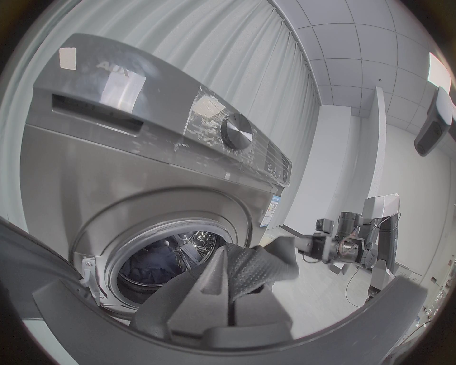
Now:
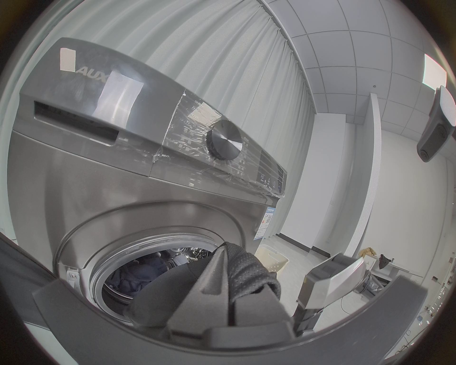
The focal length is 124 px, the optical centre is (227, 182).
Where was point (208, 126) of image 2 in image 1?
[222, 118]
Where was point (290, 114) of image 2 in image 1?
[294, 105]
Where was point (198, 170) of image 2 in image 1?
[213, 159]
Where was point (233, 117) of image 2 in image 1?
[239, 108]
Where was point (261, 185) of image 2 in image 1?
[268, 174]
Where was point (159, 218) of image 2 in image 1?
[176, 203]
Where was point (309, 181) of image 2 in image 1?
[313, 173]
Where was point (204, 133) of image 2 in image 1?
[219, 125]
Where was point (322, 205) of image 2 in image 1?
[326, 198]
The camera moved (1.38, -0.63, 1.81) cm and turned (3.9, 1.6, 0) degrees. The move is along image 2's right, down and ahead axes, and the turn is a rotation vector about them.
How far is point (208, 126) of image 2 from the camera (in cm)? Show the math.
Match in image 1: (222, 118)
Lens distortion: small
Corrected for the turn = (222, 118) rotated by (-3.9, -1.6, 0) degrees = (219, 128)
Parallax in x = 219 − 208 = 11 px
Pixels from centre = 219 − 227 = -8 px
Depth = (focal length × move right − pixels from centre × move ahead) / parallax = (124 × 1.38 − (-8) × 1.81) / 11 = (171.12 − (-14.48)) / 11 = 185.6 / 11 = 16.9 cm
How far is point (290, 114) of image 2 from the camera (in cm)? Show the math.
Match in image 1: (294, 105)
Lens distortion: too large to triangulate
Estimated depth ≈ 143.9 cm
